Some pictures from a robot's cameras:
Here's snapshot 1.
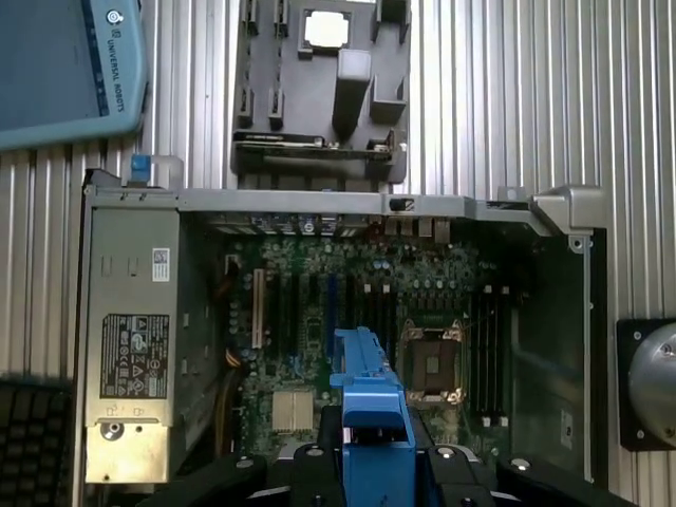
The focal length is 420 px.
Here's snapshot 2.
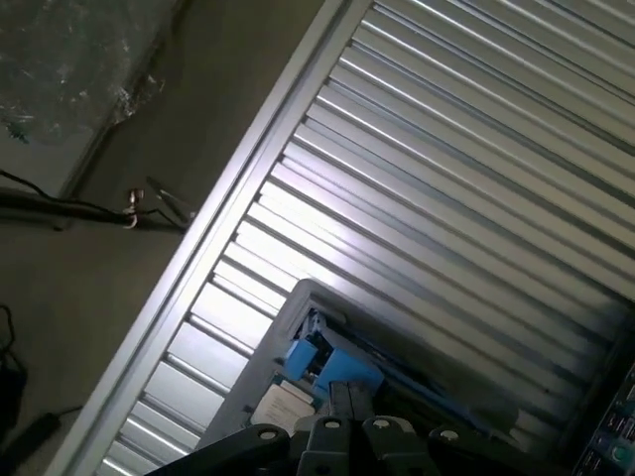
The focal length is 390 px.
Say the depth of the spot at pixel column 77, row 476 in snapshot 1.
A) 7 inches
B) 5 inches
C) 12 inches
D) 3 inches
C) 12 inches
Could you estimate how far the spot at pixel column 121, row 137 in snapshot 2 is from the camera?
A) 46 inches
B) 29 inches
A) 46 inches
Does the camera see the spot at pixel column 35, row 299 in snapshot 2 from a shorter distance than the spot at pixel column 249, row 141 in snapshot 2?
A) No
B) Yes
A) No
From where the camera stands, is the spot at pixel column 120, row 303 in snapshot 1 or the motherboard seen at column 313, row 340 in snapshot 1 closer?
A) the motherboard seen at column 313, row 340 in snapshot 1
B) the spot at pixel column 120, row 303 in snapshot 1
B) the spot at pixel column 120, row 303 in snapshot 1
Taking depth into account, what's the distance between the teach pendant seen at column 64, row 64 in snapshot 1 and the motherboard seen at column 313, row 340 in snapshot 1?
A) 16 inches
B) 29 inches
A) 16 inches
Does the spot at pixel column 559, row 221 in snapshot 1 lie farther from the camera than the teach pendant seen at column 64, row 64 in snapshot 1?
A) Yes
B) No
B) No
